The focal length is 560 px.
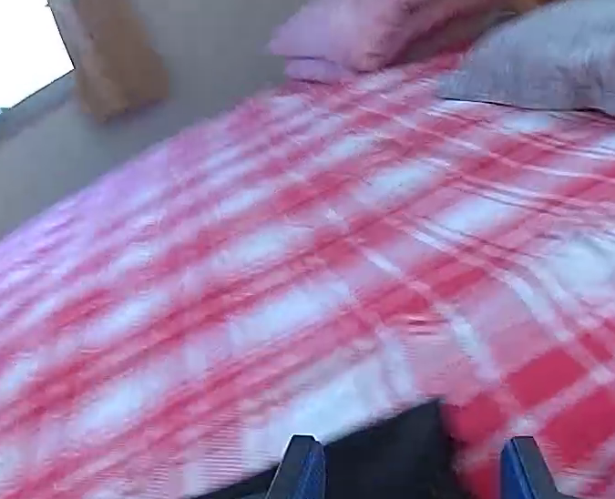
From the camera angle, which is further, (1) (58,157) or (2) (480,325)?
(1) (58,157)

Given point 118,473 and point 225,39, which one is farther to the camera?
point 225,39

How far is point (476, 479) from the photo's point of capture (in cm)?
19.0

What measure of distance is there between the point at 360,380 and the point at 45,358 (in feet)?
1.523

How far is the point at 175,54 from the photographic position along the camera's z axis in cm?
223.1

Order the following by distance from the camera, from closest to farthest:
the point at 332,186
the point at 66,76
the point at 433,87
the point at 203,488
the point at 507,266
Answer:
the point at 203,488, the point at 507,266, the point at 332,186, the point at 433,87, the point at 66,76

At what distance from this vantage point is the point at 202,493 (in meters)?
0.265

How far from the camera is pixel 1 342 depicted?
72.9 centimetres

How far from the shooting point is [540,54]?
597 millimetres

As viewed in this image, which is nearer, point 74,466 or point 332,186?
point 74,466

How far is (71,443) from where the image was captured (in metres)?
0.417

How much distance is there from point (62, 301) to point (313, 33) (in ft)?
2.802

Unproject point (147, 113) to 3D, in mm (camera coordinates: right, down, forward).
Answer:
(-697, -584, 2293)

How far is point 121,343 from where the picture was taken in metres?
0.539

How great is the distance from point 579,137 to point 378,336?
1.070 ft

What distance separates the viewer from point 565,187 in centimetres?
39.7

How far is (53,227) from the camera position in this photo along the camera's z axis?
128.4 centimetres

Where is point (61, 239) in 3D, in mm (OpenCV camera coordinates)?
(-537, -32, 1137)

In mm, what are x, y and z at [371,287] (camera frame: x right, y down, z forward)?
(46, 28, 407)

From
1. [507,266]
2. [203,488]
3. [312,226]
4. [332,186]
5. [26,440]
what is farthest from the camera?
[332,186]

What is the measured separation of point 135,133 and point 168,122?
15.1cm

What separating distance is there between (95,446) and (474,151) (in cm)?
45.8

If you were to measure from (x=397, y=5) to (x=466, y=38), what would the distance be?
0.165 metres
